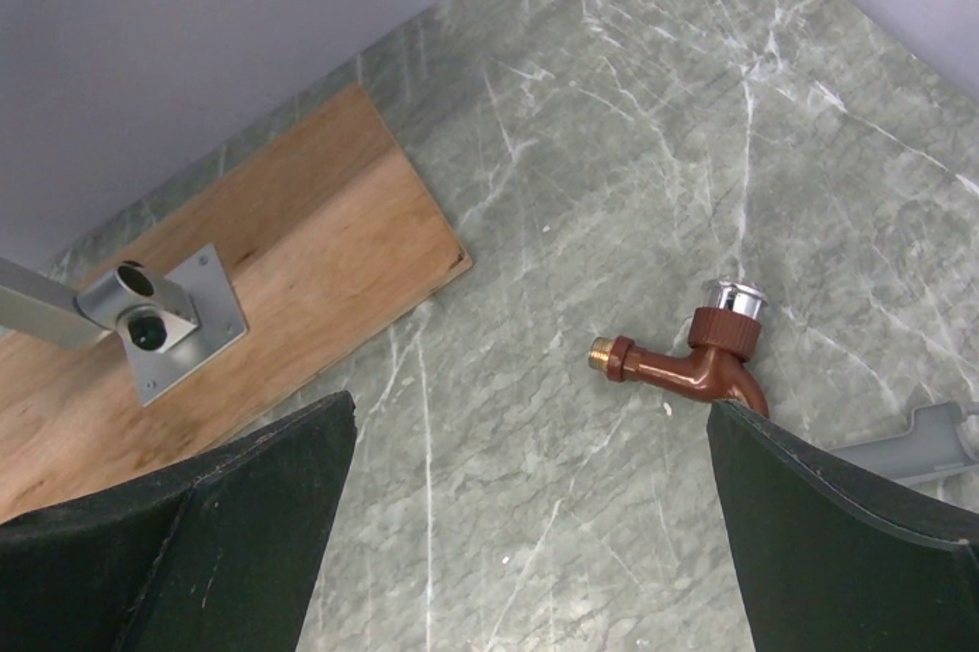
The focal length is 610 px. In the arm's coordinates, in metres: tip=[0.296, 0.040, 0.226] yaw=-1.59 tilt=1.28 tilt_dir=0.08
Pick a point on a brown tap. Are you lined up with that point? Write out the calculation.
Brown tap: at (708, 375)
Spot straight below the gripper: (663, 508)
Gap right in the picture ≈ 0.033 m
Gap up in the picture ≈ 0.069 m
Picture right, in the arm's axes = (cos(yaw), sin(yaw)) = (cos(-1.59), sin(-1.59)) = (-0.019, -1.000)
Picture up, in the arm's axes = (-sin(yaw), cos(yaw)) = (1.000, -0.019)
Move = gap right · picture right + gap up · picture up = 0.033 · (-0.019, -1.000) + 0.069 · (1.000, -0.019) = (0.068, -0.034) m
New position = tip + move = (0.296, 0.040) + (0.068, -0.034) = (0.364, 0.006) m
Length of the move = √(0.068² + (-0.034)²) = 0.076 m
Lined up (within 0.02 m)? 0.076 ≥ 0.02, so no
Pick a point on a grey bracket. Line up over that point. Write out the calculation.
Grey bracket: at (915, 457)
Spot straight below the gripper: (663, 508)
Gap right in the picture ≈ 0.131 m
Gap up in the picture ≈ 0.022 m
Picture right, in the arm's axes = (cos(yaw), sin(yaw)) = (cos(-1.59), sin(-1.59)) = (-0.019, -1.000)
Picture up, in the arm's axes = (-sin(yaw), cos(yaw)) = (1.000, -0.019)
Move = gap right · picture right + gap up · picture up = 0.131 · (-0.019, -1.000) + 0.022 · (1.000, -0.019) = (0.020, -0.131) m
New position = tip + move = (0.296, 0.040) + (0.020, -0.131) = (0.316, -0.091) m
Length of the move = √(0.020² + (-0.131)²) = 0.133 m
Lined up to begin with (within 0.02 m)? 0.133 ≥ 0.02, so no
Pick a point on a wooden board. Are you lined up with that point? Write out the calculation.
Wooden board: at (323, 224)
Spot straight below the gripper: (663, 508)
Gap right in the picture ≈ -0.244 m
Gap up in the picture ≈ 0.218 m
Picture right, in the arm's axes = (cos(yaw), sin(yaw)) = (cos(-1.59), sin(-1.59)) = (-0.019, -1.000)
Picture up, in the arm's axes = (-sin(yaw), cos(yaw)) = (1.000, -0.019)
Move = gap right · picture right + gap up · picture up = -0.244 · (-0.019, -1.000) + 0.218 · (1.000, -0.019) = (0.223, 0.240) m
New position = tip + move = (0.296, 0.040) + (0.223, 0.240) = (0.519, 0.280) m
Length of the move = √(0.223² + 0.240²) = 0.328 m
Lined up (within 0.02 m)? 0.328 ≥ 0.02, so no
